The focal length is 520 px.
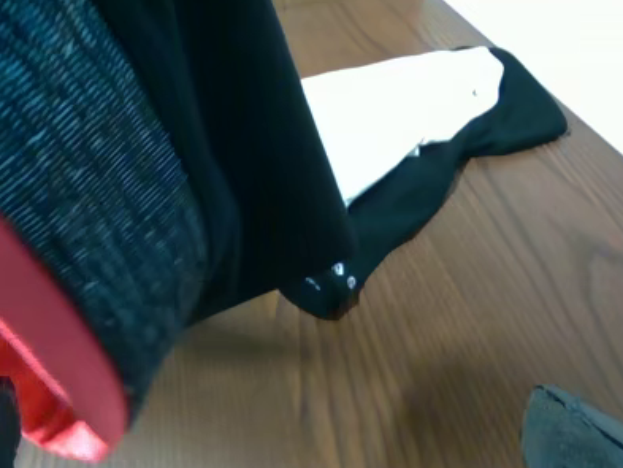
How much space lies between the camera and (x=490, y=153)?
50.1 cm

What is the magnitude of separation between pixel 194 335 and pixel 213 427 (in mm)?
73

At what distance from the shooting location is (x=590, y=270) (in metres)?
0.405

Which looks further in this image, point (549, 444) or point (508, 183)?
point (508, 183)

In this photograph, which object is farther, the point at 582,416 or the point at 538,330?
the point at 538,330

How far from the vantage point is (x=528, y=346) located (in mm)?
363

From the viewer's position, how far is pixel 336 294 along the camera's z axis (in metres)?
0.381

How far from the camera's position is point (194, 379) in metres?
0.351

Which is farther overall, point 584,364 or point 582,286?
point 582,286

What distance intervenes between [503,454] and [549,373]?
2.65 inches

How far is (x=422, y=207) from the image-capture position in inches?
17.56

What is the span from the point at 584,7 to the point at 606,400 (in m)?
0.366

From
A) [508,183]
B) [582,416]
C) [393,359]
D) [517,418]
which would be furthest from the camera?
[508,183]

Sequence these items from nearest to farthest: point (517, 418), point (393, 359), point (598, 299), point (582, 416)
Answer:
1. point (582, 416)
2. point (517, 418)
3. point (393, 359)
4. point (598, 299)

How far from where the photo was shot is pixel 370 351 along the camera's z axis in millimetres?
364

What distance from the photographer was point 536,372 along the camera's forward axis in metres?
0.350

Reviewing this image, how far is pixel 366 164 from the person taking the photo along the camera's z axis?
0.458 m

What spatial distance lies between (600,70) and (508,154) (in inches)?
4.49

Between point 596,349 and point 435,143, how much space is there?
0.218m

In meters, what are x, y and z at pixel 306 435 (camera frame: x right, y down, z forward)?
(-0.003, 0.127, 0.324)

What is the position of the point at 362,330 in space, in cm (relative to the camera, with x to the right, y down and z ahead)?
(3.6, 7.0, 37.5)

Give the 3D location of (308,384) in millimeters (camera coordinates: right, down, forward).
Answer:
(-3, 101, 347)
